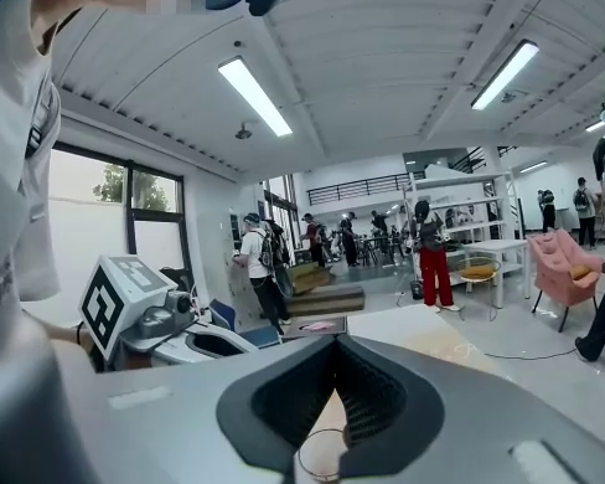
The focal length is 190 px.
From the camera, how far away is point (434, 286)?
1981 millimetres

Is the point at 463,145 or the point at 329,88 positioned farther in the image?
the point at 463,145

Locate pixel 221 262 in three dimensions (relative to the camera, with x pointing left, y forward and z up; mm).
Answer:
(1229, 2797, -301)

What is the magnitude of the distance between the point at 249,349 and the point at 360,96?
9.208 ft

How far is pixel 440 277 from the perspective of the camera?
1928 millimetres

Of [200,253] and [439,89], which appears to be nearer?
[439,89]

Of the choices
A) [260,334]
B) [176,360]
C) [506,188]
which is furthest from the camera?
[506,188]

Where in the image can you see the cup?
(320, 457)

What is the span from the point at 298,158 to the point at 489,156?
3956 mm

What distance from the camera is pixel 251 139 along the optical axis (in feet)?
9.426

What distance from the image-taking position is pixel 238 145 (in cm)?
300.0

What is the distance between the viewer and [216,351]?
190mm

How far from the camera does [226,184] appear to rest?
12.204ft

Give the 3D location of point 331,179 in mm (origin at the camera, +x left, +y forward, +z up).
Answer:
(-722, 4698, 1630)

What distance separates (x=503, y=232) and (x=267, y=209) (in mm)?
5391

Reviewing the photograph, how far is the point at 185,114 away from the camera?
196.2cm

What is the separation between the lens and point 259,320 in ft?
10.548

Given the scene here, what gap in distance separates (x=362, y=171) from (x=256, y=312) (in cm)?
403.5
